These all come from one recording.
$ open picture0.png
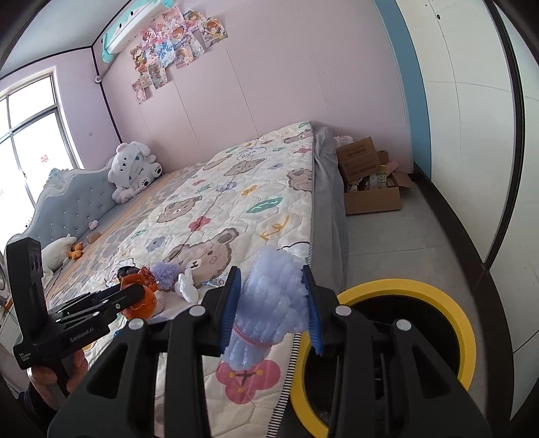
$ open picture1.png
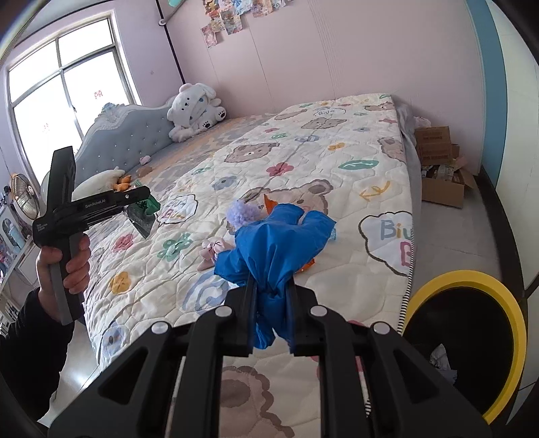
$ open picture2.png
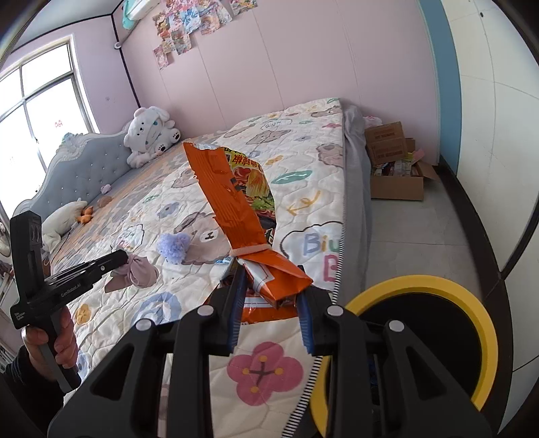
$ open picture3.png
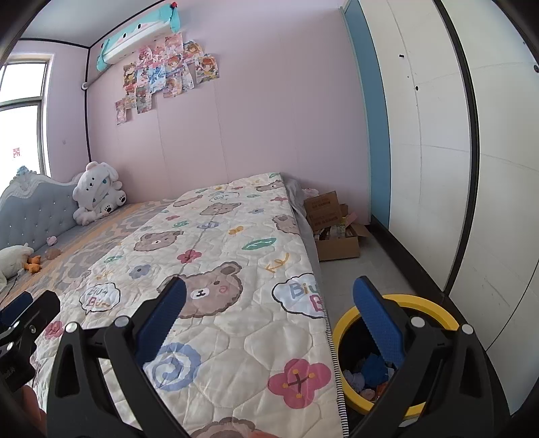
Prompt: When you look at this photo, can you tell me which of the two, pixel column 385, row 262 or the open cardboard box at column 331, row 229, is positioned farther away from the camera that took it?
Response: open cardboard box at column 331, row 229

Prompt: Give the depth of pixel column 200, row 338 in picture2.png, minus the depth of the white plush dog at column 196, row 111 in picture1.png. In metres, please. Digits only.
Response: -1.817

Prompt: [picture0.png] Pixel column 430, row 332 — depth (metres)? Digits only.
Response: 0.230

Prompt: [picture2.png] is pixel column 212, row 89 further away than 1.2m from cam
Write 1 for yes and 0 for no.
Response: 1

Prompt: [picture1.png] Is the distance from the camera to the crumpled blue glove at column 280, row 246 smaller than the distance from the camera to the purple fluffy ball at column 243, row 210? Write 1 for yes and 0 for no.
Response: 1

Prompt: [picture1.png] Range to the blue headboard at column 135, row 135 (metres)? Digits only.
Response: 1.662

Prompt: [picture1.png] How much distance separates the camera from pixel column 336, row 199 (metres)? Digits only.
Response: 0.404

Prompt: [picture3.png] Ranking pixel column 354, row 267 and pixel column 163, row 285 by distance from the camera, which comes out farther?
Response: pixel column 354, row 267

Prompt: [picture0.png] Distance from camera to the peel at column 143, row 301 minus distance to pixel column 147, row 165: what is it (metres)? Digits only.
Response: -1.782

